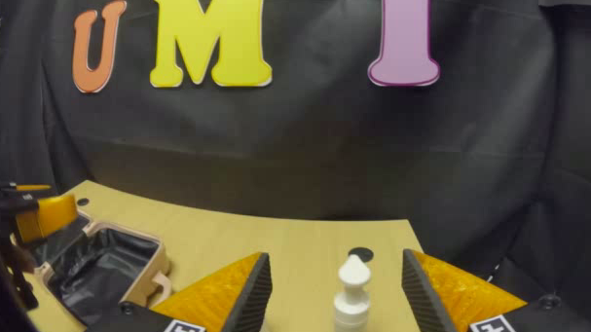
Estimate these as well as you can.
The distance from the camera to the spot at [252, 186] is 80.4 cm.
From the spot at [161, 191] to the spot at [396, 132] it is 66.8 cm.
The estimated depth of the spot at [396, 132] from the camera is 68.8 cm.
